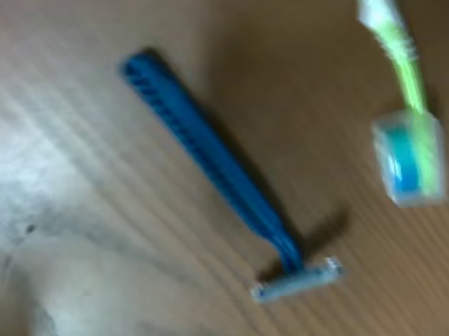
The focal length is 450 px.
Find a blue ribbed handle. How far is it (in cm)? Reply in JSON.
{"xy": [150, 77], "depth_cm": 16.0}
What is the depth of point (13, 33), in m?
0.15
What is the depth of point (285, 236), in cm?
19.5
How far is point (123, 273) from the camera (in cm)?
19.2
